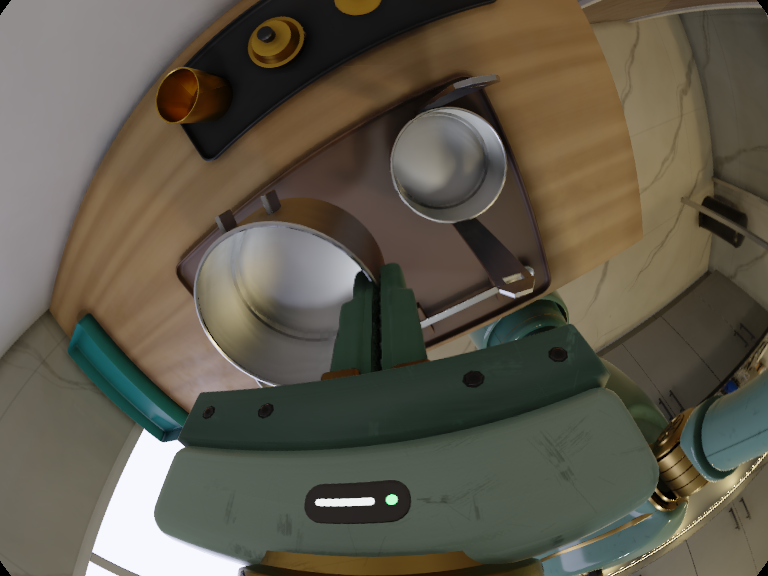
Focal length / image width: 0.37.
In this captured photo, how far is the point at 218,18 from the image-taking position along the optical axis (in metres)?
0.180

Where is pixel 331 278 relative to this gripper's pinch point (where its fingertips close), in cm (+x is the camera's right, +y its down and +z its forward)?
(-3.4, -0.3, 3.8)

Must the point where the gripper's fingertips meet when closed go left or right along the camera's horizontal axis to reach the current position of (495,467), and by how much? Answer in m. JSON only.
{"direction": "right", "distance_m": 0.020}

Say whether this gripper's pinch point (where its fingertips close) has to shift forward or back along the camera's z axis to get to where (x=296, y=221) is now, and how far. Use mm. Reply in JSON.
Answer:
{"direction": "back", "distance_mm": 34}

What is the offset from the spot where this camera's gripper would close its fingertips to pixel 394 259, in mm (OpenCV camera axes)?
(14, -31, 188)

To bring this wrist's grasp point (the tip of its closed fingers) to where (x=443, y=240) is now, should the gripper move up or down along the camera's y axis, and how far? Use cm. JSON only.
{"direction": "up", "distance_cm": 5.3}

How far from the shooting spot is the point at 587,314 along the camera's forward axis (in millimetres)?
1431

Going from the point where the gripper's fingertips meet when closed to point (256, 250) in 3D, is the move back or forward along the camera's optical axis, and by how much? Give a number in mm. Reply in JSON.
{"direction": "forward", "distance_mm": 26}

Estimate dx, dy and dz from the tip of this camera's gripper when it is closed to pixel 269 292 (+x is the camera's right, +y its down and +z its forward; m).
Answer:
(-0.082, 0.006, 0.042)

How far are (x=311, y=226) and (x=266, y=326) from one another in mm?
117

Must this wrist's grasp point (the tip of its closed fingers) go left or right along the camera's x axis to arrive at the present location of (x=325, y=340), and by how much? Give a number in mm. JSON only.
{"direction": "left", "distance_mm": 43}

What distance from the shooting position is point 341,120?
261 mm

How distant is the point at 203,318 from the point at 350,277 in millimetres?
99

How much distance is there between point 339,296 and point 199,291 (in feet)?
0.311

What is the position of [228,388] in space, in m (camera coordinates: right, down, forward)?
(-0.305, 0.197, 0.477)

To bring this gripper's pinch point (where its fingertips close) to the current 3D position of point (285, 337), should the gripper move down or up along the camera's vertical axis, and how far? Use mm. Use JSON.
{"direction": "down", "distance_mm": 41}

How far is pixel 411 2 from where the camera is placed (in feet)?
0.614

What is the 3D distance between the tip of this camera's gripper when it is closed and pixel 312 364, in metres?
0.083

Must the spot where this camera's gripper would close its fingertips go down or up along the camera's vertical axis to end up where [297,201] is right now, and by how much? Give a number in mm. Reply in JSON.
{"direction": "up", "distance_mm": 45}

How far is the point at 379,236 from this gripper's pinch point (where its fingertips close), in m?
0.182
